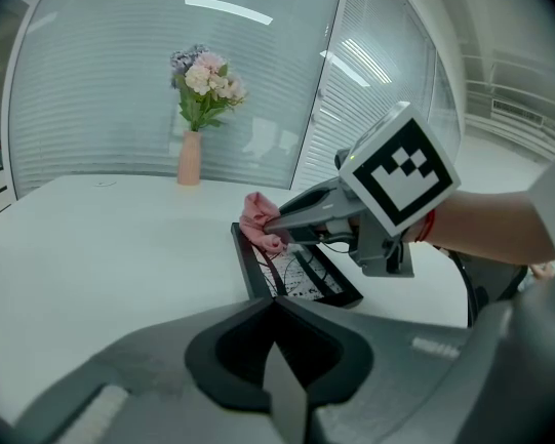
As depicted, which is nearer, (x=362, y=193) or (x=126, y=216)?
(x=362, y=193)

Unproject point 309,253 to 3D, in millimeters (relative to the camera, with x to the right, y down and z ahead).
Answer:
(43, 43, 204)

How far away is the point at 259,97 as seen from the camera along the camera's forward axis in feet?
1.252

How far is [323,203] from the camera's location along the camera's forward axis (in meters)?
0.149

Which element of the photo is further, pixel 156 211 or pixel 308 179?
pixel 308 179

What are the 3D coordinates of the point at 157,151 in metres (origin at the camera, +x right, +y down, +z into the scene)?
(-0.331, -0.196, 0.335)

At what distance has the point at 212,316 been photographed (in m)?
0.071

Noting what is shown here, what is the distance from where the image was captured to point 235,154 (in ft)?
1.442

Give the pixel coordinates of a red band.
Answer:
[429,228]

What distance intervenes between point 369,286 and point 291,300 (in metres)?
0.157

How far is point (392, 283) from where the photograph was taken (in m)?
0.212

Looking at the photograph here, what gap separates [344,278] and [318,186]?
0.378ft

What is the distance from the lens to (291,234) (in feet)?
0.542

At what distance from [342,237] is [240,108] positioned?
1.471ft

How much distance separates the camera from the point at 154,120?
29.2 centimetres

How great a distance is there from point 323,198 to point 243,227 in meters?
0.103

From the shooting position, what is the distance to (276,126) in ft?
1.472
